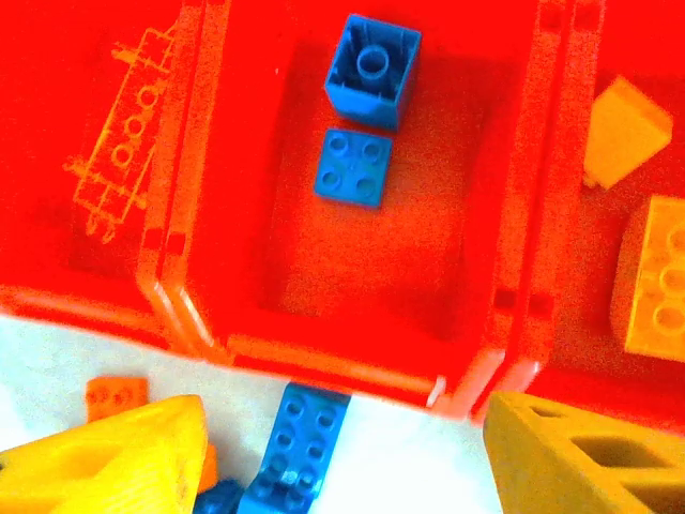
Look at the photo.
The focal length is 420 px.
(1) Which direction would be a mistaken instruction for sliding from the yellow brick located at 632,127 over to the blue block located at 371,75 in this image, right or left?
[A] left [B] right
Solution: B
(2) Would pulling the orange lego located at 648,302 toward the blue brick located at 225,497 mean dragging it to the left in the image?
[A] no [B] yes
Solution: B
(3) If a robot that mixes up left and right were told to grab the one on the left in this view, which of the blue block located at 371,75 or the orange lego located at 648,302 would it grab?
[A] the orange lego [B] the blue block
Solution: A
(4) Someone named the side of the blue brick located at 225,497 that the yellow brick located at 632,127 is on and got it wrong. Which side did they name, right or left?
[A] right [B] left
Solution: B
